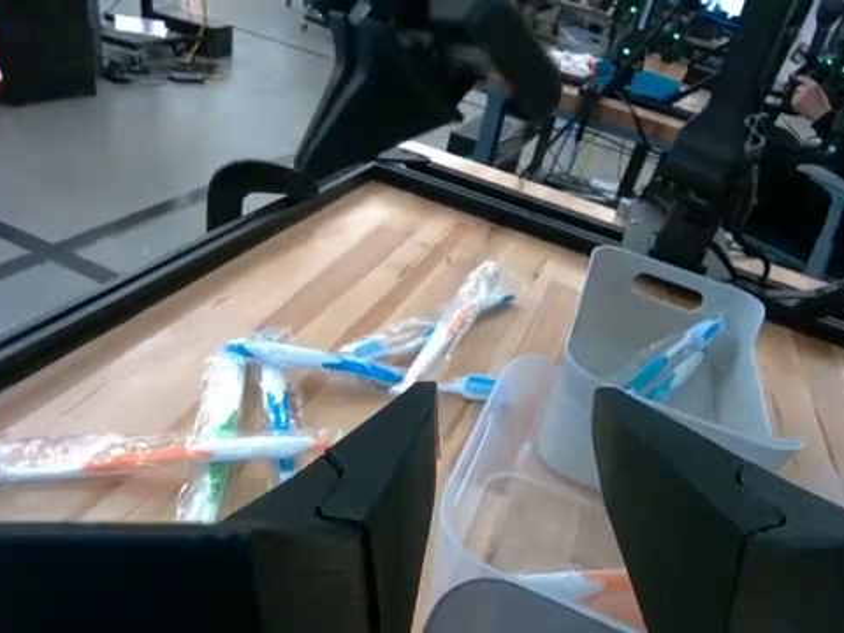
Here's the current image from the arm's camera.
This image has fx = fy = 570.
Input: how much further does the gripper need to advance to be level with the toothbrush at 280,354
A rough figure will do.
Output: Counting only the direction the gripper points, the toothbrush at 280,354 is ahead of the jaw tips by 10 inches.
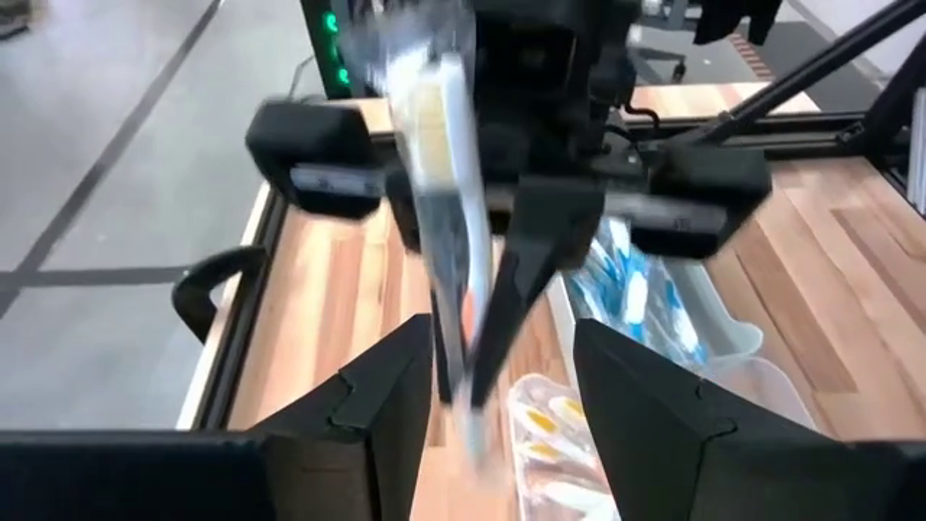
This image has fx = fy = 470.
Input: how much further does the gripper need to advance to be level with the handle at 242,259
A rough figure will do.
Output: Counting only the direction the gripper points, the handle at 242,259 is ahead of the jaw tips by 14 inches.
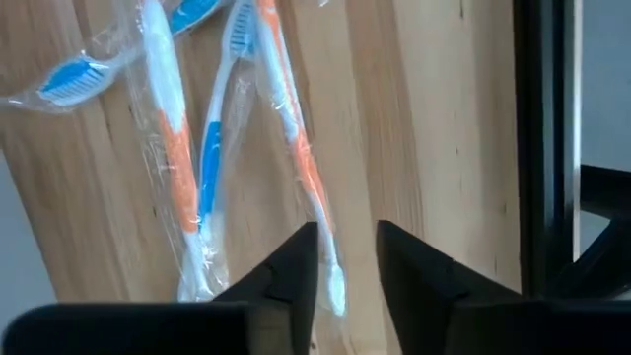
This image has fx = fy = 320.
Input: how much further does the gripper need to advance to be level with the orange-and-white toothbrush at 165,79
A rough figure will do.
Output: Counting only the direction the gripper points, the orange-and-white toothbrush at 165,79 is ahead of the jaw tips by 2 inches.
